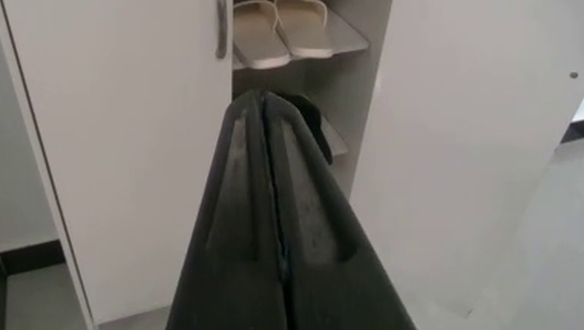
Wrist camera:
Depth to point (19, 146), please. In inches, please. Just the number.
32.3

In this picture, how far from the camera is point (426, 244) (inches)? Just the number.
32.4

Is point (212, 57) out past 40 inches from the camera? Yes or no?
no

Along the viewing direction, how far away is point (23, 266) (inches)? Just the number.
39.0

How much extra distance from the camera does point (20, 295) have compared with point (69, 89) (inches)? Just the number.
17.3

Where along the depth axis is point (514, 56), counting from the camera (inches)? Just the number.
23.3

